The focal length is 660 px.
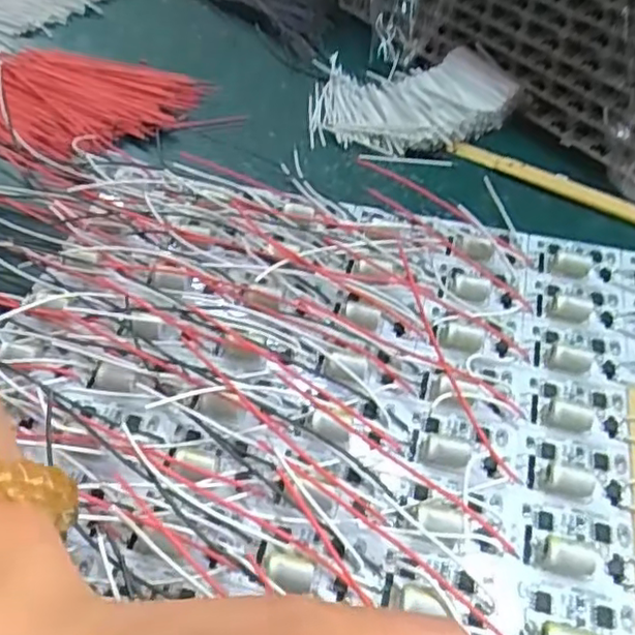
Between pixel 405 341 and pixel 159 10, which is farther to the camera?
pixel 159 10

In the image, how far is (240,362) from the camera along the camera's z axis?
21.6 centimetres

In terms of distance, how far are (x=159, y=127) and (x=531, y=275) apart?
7.01 inches

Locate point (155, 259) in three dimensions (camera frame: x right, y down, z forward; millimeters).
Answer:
(-60, -22, 242)

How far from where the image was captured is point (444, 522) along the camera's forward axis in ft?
0.58

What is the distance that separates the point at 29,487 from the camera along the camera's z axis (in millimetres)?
142

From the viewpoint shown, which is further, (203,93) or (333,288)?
(203,93)

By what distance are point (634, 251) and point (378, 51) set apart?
153 millimetres

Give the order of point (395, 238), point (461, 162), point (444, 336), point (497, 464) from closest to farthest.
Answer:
1. point (497, 464)
2. point (444, 336)
3. point (395, 238)
4. point (461, 162)

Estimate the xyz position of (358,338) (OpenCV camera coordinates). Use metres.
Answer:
(0.014, 0.007, 0.221)

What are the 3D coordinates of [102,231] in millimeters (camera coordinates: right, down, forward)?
(-82, -33, 250)

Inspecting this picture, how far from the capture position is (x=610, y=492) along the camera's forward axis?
19.1cm

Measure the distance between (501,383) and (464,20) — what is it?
0.21 metres

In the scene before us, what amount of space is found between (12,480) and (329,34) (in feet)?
0.95

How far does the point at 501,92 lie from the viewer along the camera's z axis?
1.005ft

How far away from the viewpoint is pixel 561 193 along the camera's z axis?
28.0 centimetres

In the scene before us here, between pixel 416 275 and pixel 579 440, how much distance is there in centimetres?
8.0

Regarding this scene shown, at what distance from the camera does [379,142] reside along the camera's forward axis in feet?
0.97

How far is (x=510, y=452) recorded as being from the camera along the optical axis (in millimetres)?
199

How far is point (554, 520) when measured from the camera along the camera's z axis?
0.610ft

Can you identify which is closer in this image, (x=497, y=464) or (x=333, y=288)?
(x=497, y=464)

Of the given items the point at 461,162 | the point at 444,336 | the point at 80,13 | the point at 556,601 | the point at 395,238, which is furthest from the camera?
the point at 80,13

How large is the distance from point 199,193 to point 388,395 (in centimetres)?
11.3
